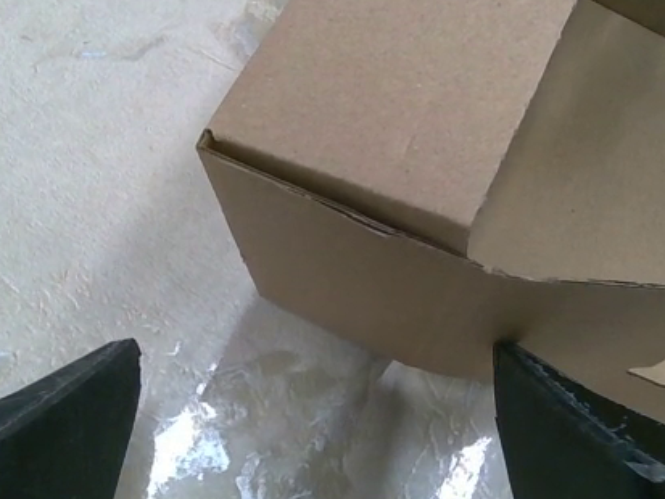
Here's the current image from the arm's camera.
Find the depth of the surface at (240, 469). [centimetres] 17.5 cm
From the camera, how far is the surface at (269, 124) in centimetres? 10.5 cm
Which one is more distant from the lens: the surface at (103, 28) or the surface at (416, 119)? the surface at (103, 28)
Which is closest to the camera between the surface at (74, 195) and the surface at (324, 24)? the surface at (324, 24)
i need the depth for the surface at (498, 49)
[centimetres] 10.7 cm
How far apart are the surface at (103, 28) and the surface at (74, 195) in real space, point to point in centimetres? 7.3 cm
distance from the surface at (269, 124) to the surface at (498, 49) in centimetres? 4.1 cm
